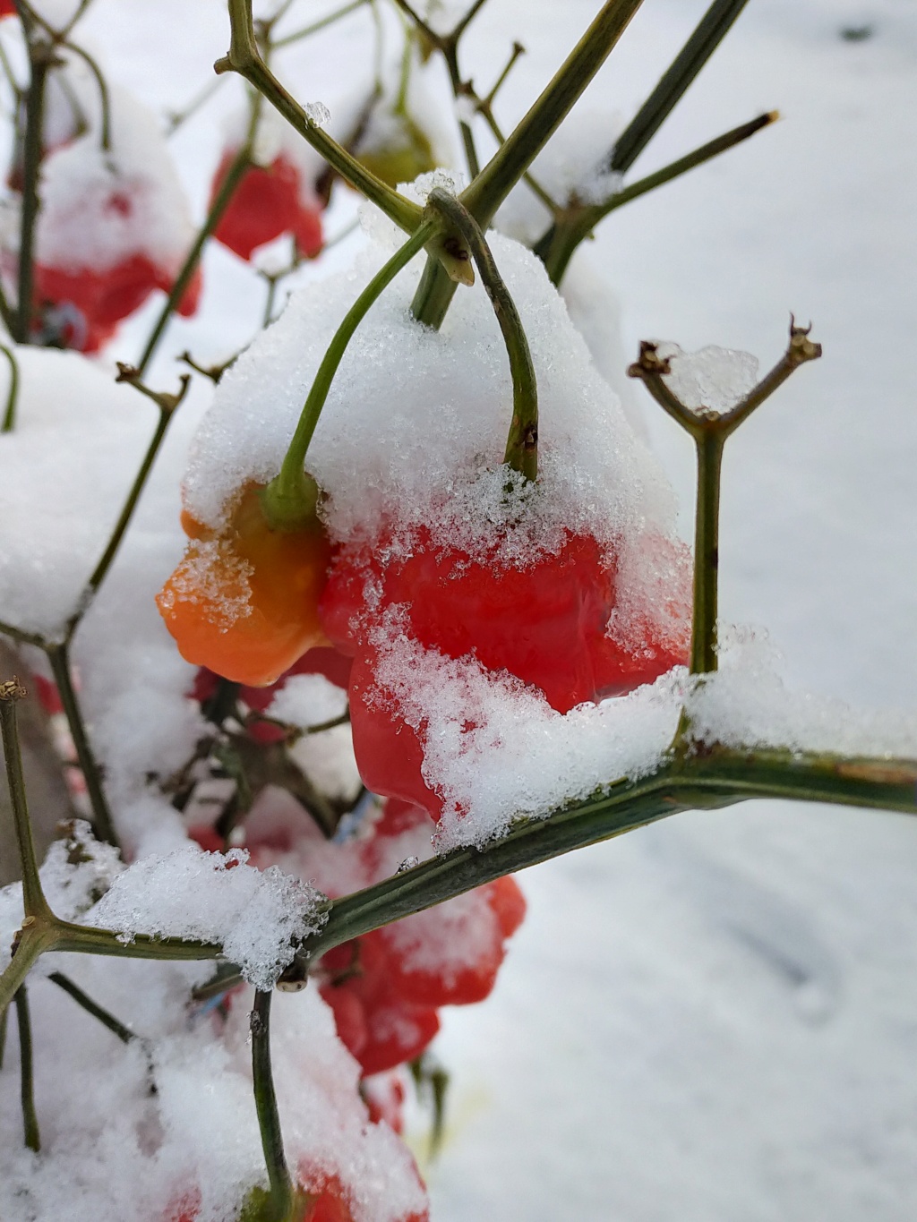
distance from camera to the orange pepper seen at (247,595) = 9.2 inches
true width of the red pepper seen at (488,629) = 2.1 inches
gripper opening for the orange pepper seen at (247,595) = 1.1 inches
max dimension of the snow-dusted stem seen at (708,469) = 2.2 inches
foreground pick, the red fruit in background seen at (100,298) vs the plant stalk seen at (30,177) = The plant stalk
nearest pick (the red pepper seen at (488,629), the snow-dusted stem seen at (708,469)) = The snow-dusted stem
